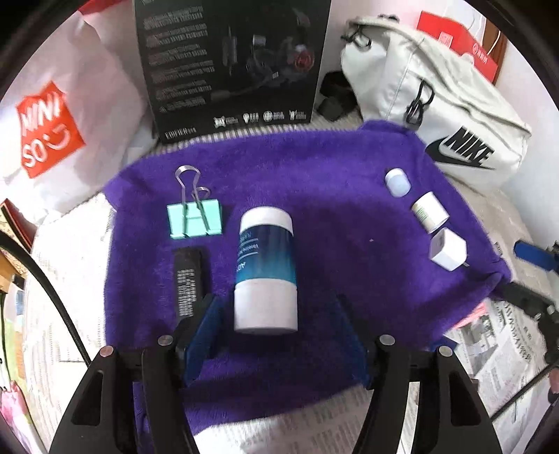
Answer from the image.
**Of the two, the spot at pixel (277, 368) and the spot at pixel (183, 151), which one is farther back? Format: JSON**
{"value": "spot at pixel (183, 151)"}

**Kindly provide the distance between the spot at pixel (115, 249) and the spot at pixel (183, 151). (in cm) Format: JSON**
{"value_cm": 10.6}

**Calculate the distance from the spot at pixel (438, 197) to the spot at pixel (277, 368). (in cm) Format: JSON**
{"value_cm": 24.2}

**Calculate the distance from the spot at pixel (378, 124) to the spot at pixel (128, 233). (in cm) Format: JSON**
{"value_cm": 29.2}

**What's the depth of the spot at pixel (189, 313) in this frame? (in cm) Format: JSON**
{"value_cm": 12.1}

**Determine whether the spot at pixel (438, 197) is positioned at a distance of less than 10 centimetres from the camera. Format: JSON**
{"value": false}

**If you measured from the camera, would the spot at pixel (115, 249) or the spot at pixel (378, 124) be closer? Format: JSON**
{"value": "spot at pixel (115, 249)"}

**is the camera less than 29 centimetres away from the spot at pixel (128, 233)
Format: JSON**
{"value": true}

